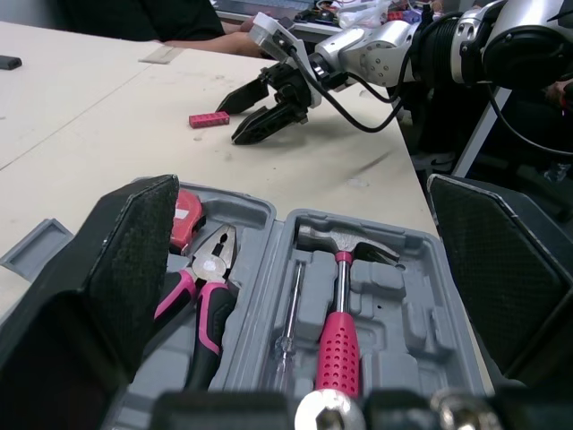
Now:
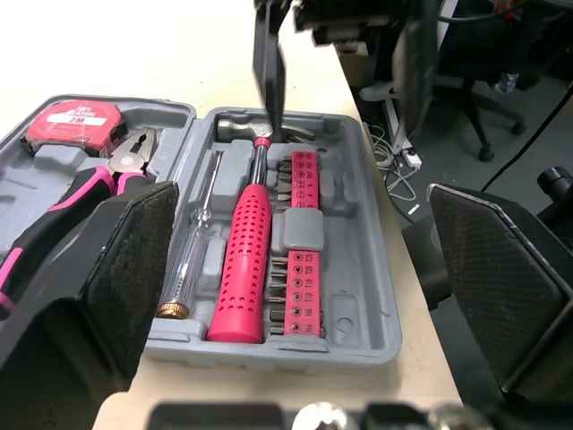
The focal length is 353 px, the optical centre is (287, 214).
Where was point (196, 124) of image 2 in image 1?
[277, 228]
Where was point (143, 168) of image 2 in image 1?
[225, 277]
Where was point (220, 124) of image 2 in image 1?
[301, 229]
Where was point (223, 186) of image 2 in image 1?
[307, 309]
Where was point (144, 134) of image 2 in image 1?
[225, 234]
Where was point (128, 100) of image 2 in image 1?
[209, 190]
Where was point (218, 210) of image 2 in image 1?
[301, 336]
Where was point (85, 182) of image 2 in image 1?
[171, 291]
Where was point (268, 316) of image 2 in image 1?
out of view
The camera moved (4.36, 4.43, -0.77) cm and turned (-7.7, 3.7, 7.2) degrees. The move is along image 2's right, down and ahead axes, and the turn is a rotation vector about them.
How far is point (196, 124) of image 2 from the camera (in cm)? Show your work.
Same point in image 1: (277, 228)
Lens distortion: small
Corrected for the turn = (277, 228) rotated by (7.7, -3.7, -7.2) degrees = (253, 183)
Shift in y = 183 - 124 = 59 px
Pixels from centre = 183 - 214 = -31 px
Depth = (focal length * move down - pixels from centre * move ahead) / shift = (353 * 4.43 - (-31) * (-0.77)) / 59 = (1563.79 - 23.87) / 59 = 1539.92 / 59 = 26.1 cm
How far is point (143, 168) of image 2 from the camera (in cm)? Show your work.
Same point in image 1: (225, 277)
Lens distortion: small
Corrected for the turn = (225, 277) rotated by (7.7, -3.7, -7.2) degrees = (208, 238)
Shift in y = 238 - 168 = 70 px
Pixels from centre = 238 - 214 = 24 px
Depth = (focal length * move down - pixels from centre * move ahead) / shift = (353 * 4.43 - 24 * (-0.77)) / 70 = (1563.79 - (-18.48)) / 70 = 1582.27 / 70 = 22.6 cm
